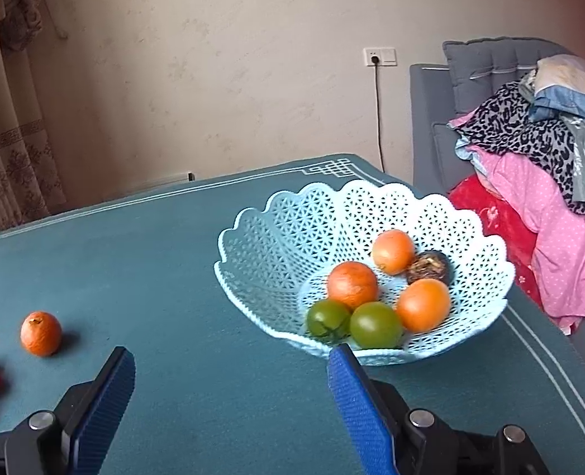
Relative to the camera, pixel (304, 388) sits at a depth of 20.4 centimetres.
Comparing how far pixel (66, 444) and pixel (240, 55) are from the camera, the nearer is pixel (66, 444).
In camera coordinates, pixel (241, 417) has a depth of 18.6 centimetres.
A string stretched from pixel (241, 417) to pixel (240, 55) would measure 144.0 centimetres.
